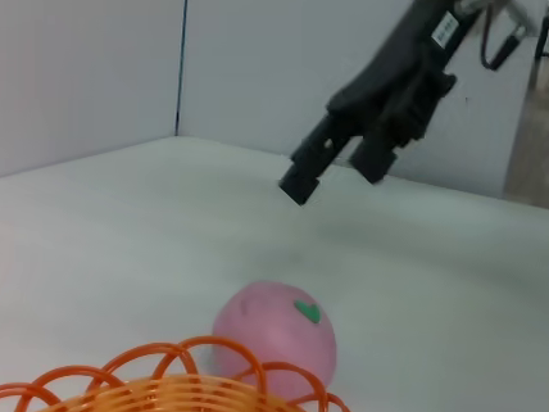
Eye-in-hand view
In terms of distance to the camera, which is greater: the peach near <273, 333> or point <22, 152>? point <22, 152>
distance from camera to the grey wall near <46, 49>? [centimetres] 66.4 centimetres
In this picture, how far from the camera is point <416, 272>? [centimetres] 53.9 centimetres
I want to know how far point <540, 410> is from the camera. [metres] 0.373 metres
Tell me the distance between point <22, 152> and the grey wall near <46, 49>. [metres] 0.087 metres
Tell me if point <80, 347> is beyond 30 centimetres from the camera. yes
